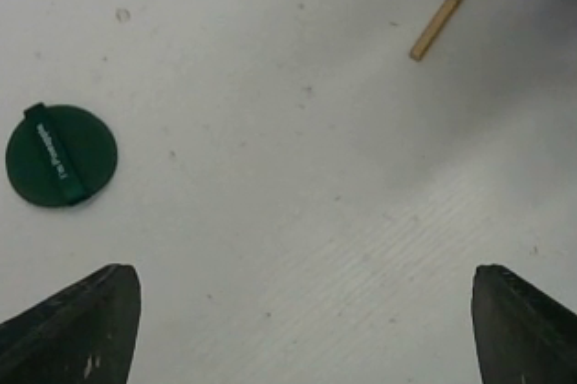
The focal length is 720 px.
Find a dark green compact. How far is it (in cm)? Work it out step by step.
Pixel: (63, 150)
Opposite edges: (6, 155), (116, 155)
Size in pixels = 116 - 6 = 110 px
Real size ≈ 5.1 cm
Depth = focal length * real size / size in pixels = 720 * 5.1 / 110 = 33.4 cm
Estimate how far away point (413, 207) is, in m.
0.345
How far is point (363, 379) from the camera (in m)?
0.319
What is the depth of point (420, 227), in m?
0.341
